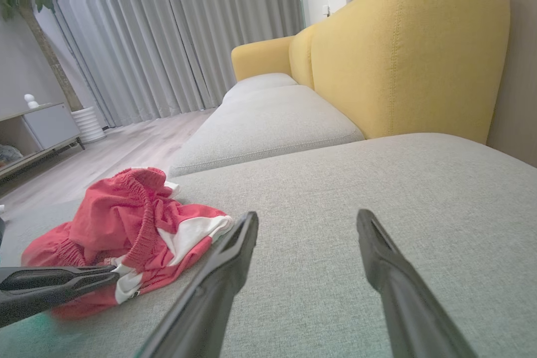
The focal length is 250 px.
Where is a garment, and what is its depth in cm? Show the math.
Location: (134, 223)
Endpoints: (82, 201), (163, 286)
Apparent span = √((163 - 82)² + (286 - 201)²) = 117 px
Physical span ≈ 11.0 cm
Distance from the camera = focal length · physical span / apparent span = 250 · 11.0 / 117 = 23.5 cm
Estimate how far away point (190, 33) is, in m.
3.007
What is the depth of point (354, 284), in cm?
20.4
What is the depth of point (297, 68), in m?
1.993
